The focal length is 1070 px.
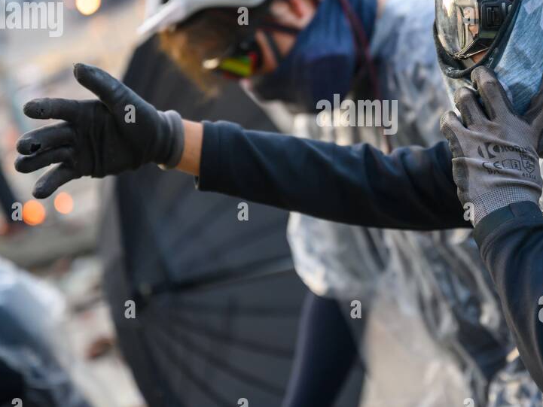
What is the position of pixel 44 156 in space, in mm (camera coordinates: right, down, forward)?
(-418, -89, 2018)

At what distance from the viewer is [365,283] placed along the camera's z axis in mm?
3301

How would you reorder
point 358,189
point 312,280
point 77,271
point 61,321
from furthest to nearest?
point 77,271
point 61,321
point 312,280
point 358,189

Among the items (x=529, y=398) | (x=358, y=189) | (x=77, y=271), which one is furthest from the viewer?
(x=77, y=271)

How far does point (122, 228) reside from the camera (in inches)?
143

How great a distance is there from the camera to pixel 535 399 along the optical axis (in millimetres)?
2776

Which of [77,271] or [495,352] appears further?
[77,271]

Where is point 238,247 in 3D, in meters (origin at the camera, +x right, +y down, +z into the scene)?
(-0.11, 0.15, 3.76)

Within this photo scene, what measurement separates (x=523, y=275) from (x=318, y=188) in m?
0.75

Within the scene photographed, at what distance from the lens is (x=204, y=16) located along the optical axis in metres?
2.91

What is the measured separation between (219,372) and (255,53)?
4.18 ft

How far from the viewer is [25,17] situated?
4163 mm

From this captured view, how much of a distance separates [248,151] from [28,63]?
66.1 ft

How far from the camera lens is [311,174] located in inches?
89.9

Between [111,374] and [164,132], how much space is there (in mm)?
4851

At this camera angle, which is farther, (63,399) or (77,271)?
(77,271)

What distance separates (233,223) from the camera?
3734 millimetres

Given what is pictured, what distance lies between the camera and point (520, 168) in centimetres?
169

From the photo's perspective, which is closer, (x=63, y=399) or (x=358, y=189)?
(x=358, y=189)

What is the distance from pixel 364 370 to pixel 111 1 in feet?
76.5

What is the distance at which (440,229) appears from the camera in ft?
7.67

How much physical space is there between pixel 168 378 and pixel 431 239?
43.8 inches

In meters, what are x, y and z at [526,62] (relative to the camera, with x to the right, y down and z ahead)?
(0.43, -0.24, 1.77)
